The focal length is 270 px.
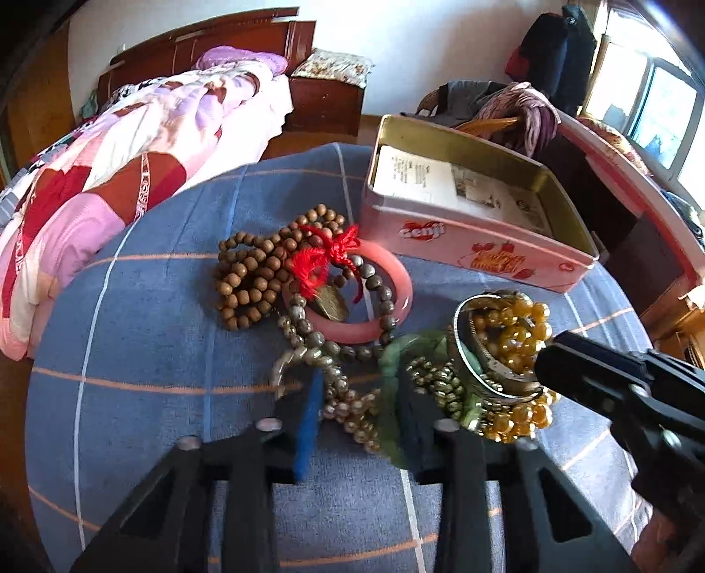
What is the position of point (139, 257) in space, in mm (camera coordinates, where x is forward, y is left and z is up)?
(144, 153, 32)

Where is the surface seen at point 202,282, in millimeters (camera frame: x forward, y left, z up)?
(148, 94, 13)

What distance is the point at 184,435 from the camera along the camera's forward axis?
0.101 metres

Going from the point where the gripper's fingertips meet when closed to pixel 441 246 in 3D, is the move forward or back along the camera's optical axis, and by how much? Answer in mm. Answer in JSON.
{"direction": "forward", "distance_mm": 44}

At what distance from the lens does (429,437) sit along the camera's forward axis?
0.072 m

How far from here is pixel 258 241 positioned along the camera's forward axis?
0.484 ft

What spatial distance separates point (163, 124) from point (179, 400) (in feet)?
2.350

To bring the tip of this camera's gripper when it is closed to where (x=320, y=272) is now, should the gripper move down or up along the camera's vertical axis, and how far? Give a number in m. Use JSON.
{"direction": "up", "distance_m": 0.051}

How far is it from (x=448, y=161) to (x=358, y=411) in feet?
0.899

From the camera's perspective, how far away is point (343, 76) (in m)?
1.345

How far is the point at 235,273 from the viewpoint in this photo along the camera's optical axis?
13.5cm

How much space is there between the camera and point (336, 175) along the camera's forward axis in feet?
0.735

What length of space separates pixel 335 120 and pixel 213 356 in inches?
80.40

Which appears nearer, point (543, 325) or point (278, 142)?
point (543, 325)

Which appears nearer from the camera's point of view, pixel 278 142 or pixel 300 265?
pixel 300 265

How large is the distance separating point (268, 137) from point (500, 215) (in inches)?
53.52

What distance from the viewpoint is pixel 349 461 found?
0.109 m

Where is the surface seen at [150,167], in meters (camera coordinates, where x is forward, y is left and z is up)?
(0.354, 0.387, 0.258)

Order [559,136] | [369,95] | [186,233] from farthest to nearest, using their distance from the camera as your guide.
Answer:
[369,95] > [559,136] > [186,233]

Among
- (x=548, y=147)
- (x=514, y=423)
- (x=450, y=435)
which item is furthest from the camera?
(x=548, y=147)

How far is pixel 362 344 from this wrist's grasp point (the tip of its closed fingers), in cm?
1.8

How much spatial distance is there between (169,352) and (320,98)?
2005mm

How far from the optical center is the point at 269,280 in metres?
0.141

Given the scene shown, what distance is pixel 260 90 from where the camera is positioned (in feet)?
3.304

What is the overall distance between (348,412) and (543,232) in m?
0.259

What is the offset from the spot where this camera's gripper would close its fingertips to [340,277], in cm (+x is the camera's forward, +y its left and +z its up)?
(2.3, 0.8, 5.0)

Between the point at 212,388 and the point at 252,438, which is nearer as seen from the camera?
the point at 252,438
